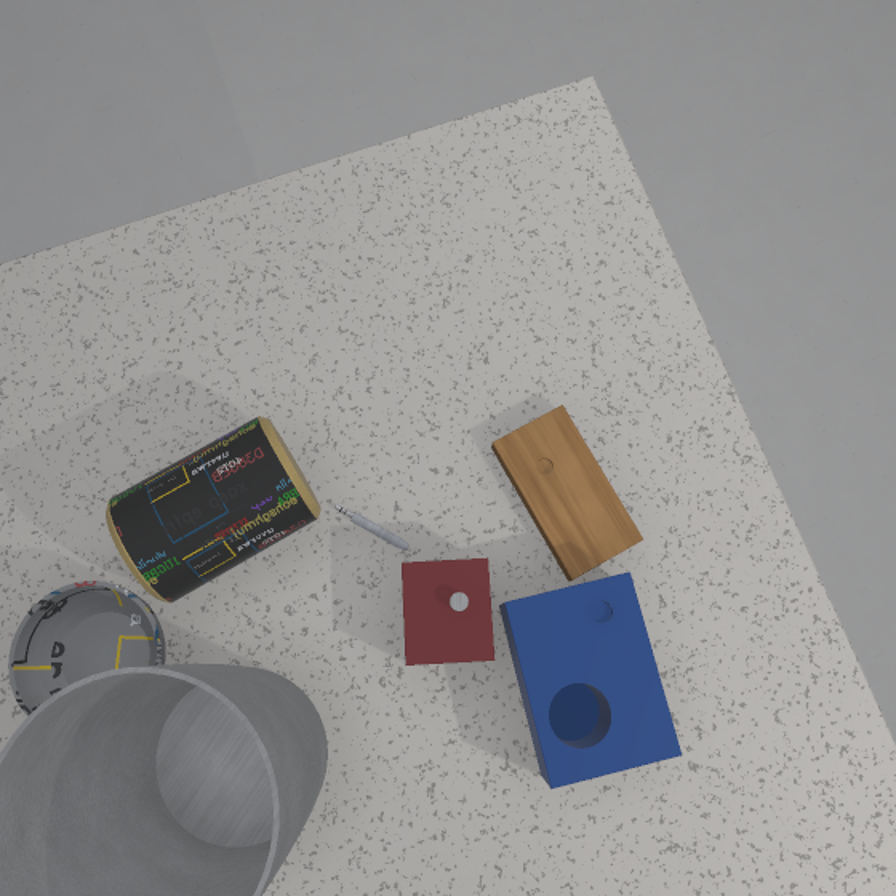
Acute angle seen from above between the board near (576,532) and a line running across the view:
61°
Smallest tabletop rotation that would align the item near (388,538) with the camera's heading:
63°
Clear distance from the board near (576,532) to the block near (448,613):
4 centimetres
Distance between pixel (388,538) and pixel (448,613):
7 centimetres
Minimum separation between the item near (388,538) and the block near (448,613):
1 centimetre
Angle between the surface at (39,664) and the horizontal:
58°
